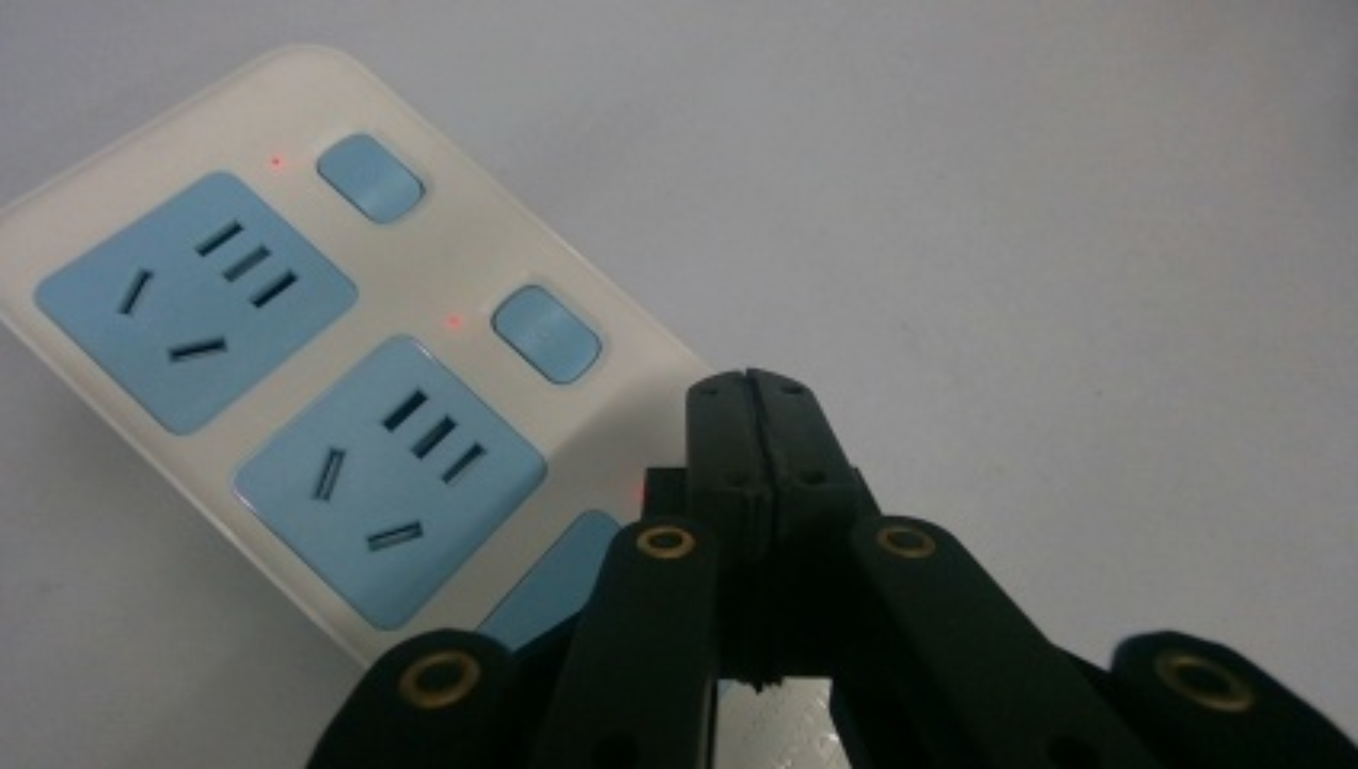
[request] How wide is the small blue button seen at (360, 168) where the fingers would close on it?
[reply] 1.1 cm
